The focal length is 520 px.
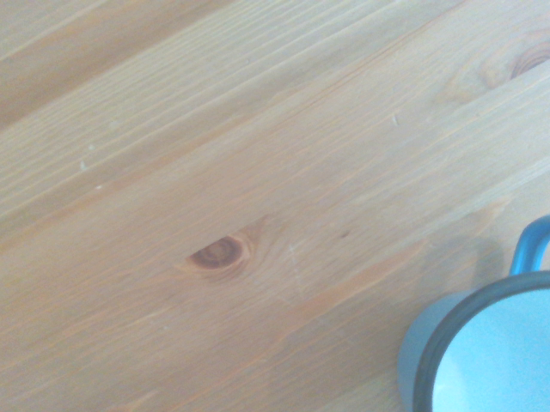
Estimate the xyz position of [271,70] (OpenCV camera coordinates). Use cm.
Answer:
(-0.3, -7.2, 27.4)

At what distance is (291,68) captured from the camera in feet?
0.899

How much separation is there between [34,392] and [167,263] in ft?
0.299

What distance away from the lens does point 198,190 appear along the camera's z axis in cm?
26.8

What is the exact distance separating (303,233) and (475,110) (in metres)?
0.107

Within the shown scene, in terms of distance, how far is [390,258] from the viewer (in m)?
0.258

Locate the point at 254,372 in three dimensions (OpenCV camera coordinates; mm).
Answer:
(-11, 82, 255)

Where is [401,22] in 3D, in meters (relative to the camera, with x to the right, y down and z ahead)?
(0.066, -0.097, 0.274)

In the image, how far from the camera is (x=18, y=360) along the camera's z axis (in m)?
0.263

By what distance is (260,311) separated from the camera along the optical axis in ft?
0.849

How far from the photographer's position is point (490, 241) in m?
0.255

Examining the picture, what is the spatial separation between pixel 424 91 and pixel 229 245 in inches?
5.05

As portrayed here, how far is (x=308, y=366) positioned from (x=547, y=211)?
0.139m

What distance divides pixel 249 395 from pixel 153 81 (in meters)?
0.169

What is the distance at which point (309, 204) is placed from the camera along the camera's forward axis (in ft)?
0.867

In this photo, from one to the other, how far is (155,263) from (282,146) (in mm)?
89

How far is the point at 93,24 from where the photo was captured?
0.283m

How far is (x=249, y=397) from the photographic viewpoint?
0.831 feet

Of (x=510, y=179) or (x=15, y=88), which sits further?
(x=15, y=88)
